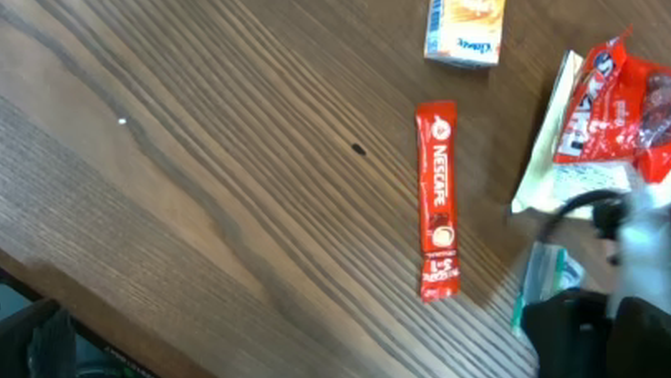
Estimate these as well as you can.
Q1. A tool is carried from the packet at (642, 101) straight over to the red stick pack at (434, 113). Does it head right or left in the picture?
A1. left

Q2. If the image were flipped top-to-bottom, would the packet at (642, 101) lie to the right or left of the red stick pack at (434, 113)?
A2. right

